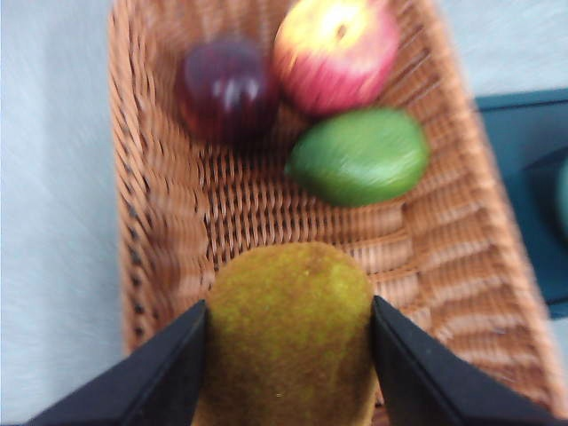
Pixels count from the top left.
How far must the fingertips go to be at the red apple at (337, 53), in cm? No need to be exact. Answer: ~15 cm
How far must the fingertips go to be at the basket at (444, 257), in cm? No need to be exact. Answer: ~14 cm
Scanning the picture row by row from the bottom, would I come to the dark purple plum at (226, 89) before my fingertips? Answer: no
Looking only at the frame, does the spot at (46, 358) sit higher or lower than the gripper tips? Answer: lower
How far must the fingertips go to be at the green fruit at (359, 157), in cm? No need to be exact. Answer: ~12 cm
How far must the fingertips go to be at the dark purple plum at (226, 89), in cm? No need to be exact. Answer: ~13 cm
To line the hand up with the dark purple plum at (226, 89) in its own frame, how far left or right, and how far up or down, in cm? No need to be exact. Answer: 3 cm to the left; 6 cm up
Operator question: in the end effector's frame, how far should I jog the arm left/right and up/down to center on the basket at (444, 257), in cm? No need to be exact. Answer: 9 cm to the right; 4 cm down
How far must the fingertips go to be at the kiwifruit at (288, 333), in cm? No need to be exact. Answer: ~2 cm
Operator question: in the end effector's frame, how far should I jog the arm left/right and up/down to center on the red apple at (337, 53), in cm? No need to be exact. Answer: 2 cm to the right; 8 cm up
